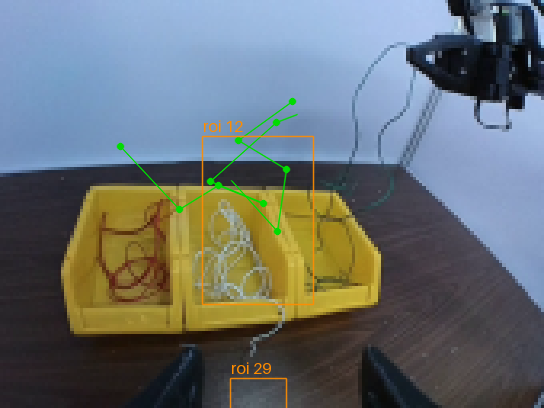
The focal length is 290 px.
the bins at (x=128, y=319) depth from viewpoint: 24.1 cm
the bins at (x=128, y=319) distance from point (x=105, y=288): 8.1 cm
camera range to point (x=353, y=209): 56.7 cm
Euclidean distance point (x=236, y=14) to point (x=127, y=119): 28.7 cm
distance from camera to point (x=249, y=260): 39.3 cm
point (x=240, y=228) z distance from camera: 41.1 cm
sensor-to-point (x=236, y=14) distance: 43.7 cm
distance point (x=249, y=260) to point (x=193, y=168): 25.1 cm
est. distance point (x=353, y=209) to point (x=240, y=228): 25.9 cm
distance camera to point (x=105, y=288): 29.3 cm
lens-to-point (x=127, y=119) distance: 48.3 cm
